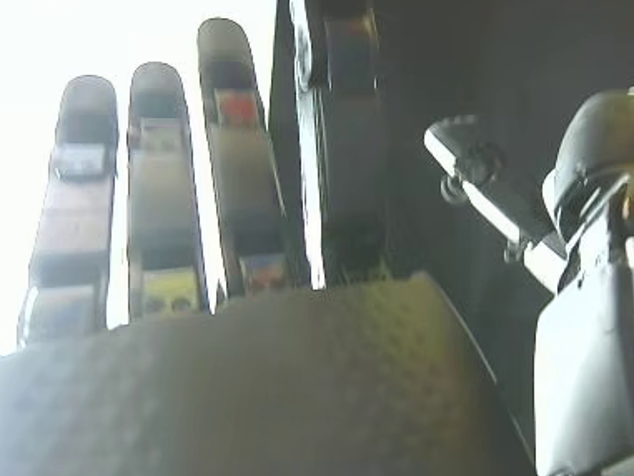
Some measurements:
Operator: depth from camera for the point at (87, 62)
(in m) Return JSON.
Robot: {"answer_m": 0.421}
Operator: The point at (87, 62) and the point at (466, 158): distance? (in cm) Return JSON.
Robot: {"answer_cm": 29.4}
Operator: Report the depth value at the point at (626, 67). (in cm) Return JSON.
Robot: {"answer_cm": 64.7}
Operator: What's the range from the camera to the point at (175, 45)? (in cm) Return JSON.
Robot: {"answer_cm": 45.6}
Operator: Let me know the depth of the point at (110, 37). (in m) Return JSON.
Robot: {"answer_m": 0.424}
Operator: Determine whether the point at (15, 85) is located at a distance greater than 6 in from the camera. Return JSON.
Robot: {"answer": true}
